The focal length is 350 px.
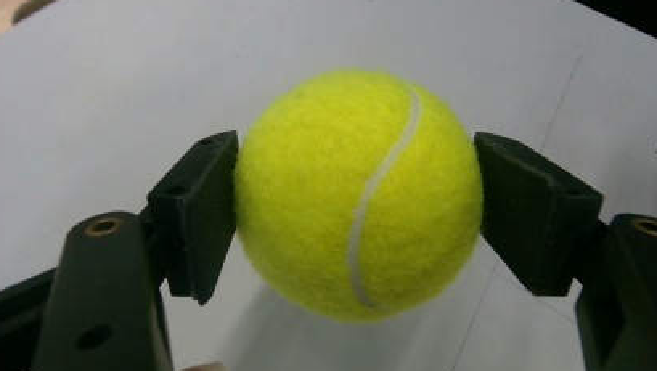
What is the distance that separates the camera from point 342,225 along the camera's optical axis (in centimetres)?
8.0

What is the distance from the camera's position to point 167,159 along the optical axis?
179 millimetres

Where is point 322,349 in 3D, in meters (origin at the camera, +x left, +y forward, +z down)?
(0.003, 0.151, 0.071)

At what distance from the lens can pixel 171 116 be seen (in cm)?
19.1

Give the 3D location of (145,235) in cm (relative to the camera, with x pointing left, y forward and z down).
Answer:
(3.9, 7.4, 1.1)

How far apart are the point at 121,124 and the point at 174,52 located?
5.6 cm

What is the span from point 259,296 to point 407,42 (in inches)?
7.47

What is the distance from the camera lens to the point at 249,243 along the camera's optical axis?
0.095 metres

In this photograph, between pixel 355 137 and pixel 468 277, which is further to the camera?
pixel 468 277

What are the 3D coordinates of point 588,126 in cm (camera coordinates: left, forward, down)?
(-17.2, 22.6, -3.9)

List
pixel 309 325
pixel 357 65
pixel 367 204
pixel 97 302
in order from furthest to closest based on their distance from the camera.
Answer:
1. pixel 357 65
2. pixel 309 325
3. pixel 367 204
4. pixel 97 302

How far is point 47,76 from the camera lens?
0.193m

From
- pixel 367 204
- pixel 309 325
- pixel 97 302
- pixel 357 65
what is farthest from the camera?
pixel 357 65

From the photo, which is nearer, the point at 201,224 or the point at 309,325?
the point at 201,224

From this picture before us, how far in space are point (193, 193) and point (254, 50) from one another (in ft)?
0.544

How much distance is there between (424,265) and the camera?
0.084m

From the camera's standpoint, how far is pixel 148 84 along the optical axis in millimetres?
198

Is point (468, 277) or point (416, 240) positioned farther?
point (468, 277)

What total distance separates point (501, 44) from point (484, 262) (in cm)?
16.6

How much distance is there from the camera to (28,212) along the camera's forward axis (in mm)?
160

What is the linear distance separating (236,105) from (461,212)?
0.151 meters

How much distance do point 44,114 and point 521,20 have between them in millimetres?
321

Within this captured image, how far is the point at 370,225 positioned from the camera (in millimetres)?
79
